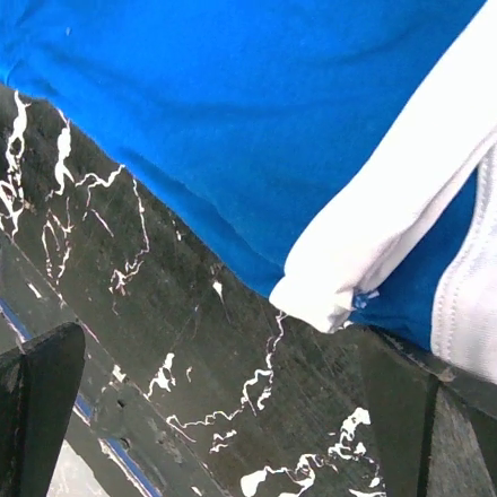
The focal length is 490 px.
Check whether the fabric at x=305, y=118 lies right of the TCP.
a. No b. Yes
b
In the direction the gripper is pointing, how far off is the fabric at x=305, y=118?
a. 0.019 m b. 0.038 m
b
